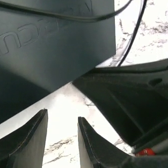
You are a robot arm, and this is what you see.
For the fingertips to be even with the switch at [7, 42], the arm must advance 0.015 m.
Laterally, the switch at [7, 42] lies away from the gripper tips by 0.029 m to the left.
